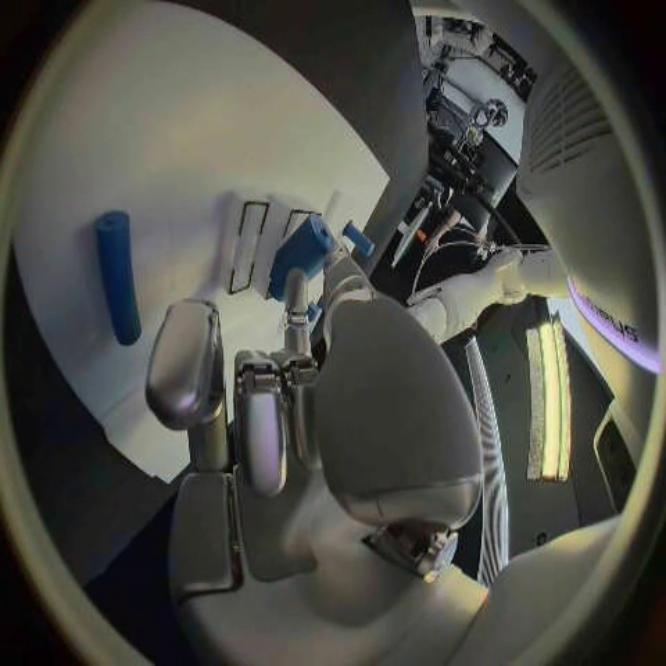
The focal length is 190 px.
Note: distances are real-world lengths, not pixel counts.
The vector from the spot at (243, 215) to the spot at (286, 236) has a length of four centimetres.
The blue block at (299, 254) lies at a distance from the spot at (293, 207) of about three centimetres.
From the spot at (292, 128) to the spot at (242, 293) it is eleven centimetres.
Given the spot at (212, 183) and the spot at (293, 207), the farther one from the lens is the spot at (293, 207).
The picture puts the spot at (489, 346) at a depth of two hundred ten centimetres.
